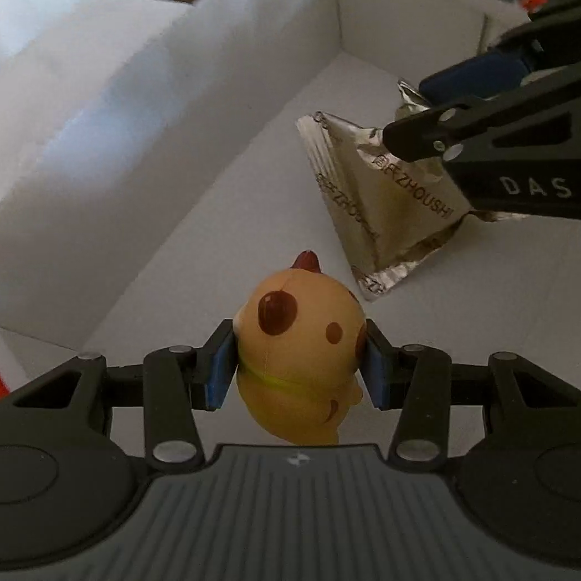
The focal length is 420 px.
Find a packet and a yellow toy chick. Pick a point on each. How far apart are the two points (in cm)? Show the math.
Packet: pixel (379, 205), depth ≈ 18.8 cm
Yellow toy chick: pixel (301, 353), depth ≈ 11.7 cm
Difference in the image plane ≈ 6.0 cm
Depth difference = 18.8 − 11.7 = 7.1 cm
Distance = √(difference in the image plane² + depth difference²) = √(6.0² + 7.1²) = 9.3 cm
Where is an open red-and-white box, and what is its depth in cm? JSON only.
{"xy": [190, 94], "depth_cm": 20.0}
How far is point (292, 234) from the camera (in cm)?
23.2
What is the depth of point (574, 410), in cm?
6.1
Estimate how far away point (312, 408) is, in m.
0.124
